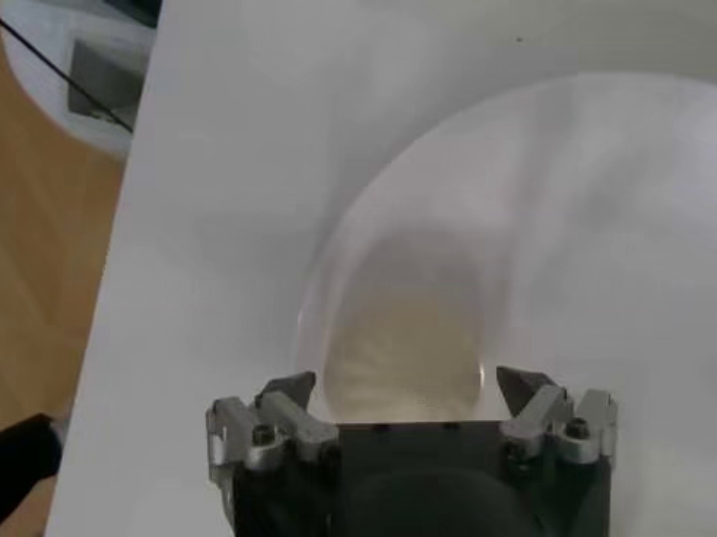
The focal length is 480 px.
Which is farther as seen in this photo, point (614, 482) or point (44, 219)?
point (44, 219)

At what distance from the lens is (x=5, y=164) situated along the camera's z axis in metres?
1.17

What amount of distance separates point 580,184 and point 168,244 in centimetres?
23.2

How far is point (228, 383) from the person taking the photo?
28.2 centimetres

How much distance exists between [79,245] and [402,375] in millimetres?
1114

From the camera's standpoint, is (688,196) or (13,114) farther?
(13,114)

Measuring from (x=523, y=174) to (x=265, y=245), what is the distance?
0.483 ft

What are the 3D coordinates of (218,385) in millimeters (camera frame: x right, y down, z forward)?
(-80, 68, 283)

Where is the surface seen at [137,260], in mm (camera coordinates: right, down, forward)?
(-128, -5, 291)

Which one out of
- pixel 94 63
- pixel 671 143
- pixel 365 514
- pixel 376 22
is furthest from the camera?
pixel 94 63

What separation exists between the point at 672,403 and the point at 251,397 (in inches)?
9.11

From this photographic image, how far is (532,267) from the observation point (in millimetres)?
252

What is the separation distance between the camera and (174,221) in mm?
288

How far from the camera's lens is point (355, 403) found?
260 mm

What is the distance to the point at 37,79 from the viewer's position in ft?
2.92

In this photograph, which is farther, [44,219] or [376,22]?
[44,219]

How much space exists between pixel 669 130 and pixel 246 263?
0.23m

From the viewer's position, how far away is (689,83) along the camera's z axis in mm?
219

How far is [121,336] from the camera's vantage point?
0.29 meters

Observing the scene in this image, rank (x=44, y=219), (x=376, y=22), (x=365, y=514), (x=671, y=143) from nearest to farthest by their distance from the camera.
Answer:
(x=365, y=514), (x=671, y=143), (x=376, y=22), (x=44, y=219)

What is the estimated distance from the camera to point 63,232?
1.15m

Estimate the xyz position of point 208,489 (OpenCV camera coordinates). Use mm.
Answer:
(-87, 129, 283)

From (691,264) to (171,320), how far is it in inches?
11.38
